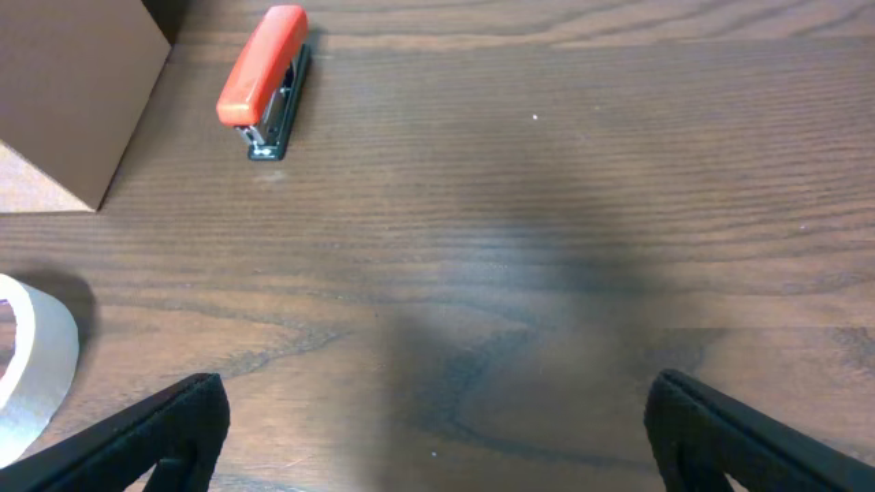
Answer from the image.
1. Which way, and how far, should the hand shift sideways to be centered on the white tape roll, in millimetres?
left 163
2. Along the approach vector, what's the offset from the TCP to the white tape roll, in millimetres? Digits only.
69
